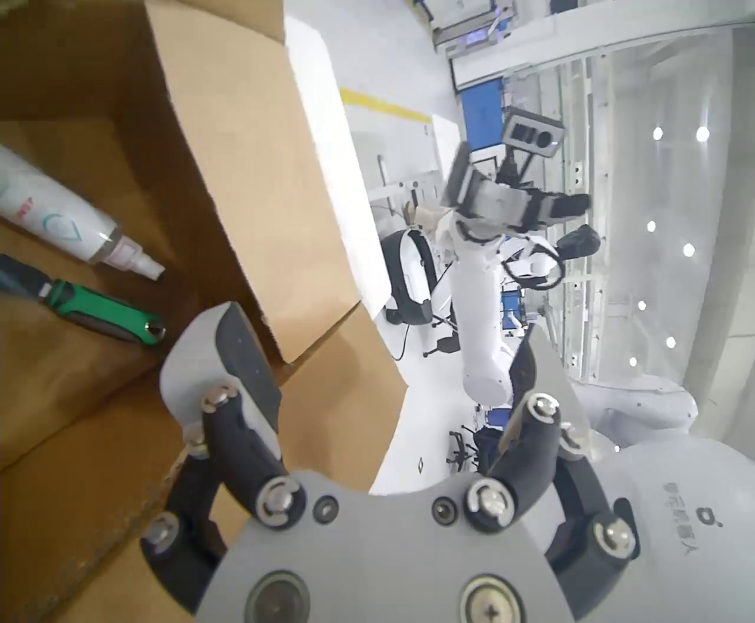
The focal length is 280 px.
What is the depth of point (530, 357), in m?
0.10
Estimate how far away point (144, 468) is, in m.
0.14
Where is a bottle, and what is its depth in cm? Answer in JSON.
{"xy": [103, 236], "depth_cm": 19.7}
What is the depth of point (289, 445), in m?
0.19
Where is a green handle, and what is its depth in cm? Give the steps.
Location: (98, 312)
Endpoints: (98, 331), (111, 298)
Size in the image = √((111 − 98)² + (331 − 298)²) = 35 px
Real size ≈ 2.7 cm
Depth = focal length × real size / size in the image = 280 × 2.7 / 35 = 21.6 cm
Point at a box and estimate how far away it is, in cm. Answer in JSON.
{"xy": [232, 184], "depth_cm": 17.3}
